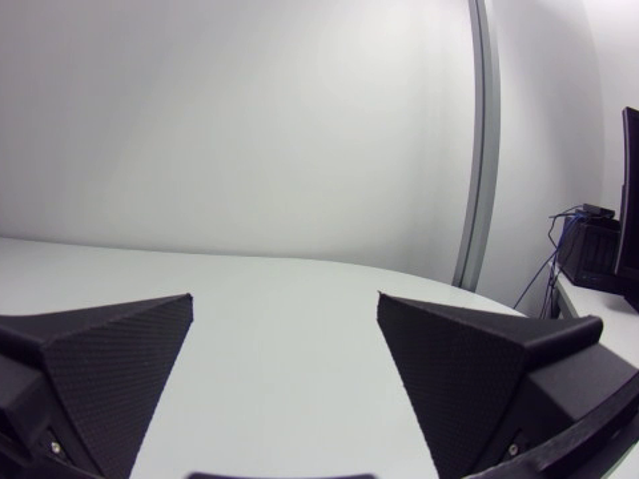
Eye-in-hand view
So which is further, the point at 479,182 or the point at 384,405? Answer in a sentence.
Depth comparison of the point at 479,182 and the point at 384,405: the farther is the point at 479,182.
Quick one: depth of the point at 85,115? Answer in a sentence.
The picture puts the point at 85,115 at a depth of 0.585 m.
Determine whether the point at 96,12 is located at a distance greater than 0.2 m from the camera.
Yes
